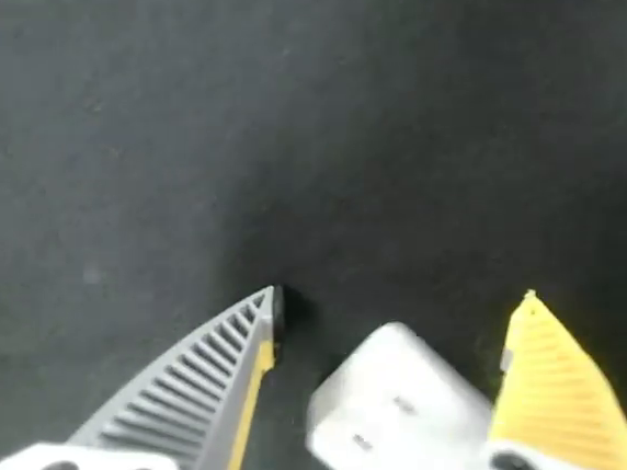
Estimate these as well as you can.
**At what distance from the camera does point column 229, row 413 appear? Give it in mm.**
around 93 mm

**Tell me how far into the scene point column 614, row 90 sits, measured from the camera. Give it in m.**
around 0.109 m

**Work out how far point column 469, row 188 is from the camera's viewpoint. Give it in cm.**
around 11.4 cm

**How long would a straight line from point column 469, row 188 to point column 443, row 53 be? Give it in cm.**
around 3.0 cm

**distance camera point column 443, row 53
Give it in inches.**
around 4.2 in

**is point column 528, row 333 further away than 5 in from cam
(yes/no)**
no

